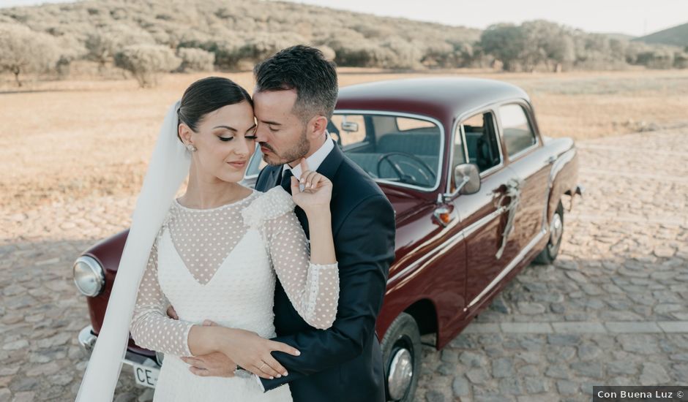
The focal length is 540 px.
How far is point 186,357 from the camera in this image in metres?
1.81

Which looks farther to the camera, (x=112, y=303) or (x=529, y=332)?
(x=529, y=332)

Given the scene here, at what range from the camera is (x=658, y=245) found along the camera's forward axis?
647 centimetres

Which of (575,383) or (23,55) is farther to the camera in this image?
(23,55)

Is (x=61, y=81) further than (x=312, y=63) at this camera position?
Yes

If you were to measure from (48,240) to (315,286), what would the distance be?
21.0 ft

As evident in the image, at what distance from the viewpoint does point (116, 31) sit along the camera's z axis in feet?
162

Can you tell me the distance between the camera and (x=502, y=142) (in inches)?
177

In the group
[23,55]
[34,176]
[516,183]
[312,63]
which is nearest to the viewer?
[312,63]

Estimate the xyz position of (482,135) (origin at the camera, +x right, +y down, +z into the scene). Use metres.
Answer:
(1.16, -0.55, 4.56)

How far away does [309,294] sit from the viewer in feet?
5.46

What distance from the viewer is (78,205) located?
8398 mm

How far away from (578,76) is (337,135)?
40.5 meters

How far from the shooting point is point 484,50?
59750 mm

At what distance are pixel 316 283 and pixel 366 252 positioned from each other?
205 millimetres

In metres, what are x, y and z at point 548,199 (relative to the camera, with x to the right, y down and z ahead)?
(1.97, -0.02, 5.23)

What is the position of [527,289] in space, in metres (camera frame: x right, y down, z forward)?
(1.81, 0.87, 5.36)

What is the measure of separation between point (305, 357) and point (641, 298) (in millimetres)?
4479

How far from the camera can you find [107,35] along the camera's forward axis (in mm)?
46312

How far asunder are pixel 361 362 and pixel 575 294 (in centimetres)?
393

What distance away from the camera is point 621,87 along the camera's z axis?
2911 cm

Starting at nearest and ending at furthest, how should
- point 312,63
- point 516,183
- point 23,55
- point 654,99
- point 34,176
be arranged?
point 312,63 < point 516,183 < point 34,176 < point 654,99 < point 23,55

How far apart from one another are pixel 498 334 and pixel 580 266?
1945 mm
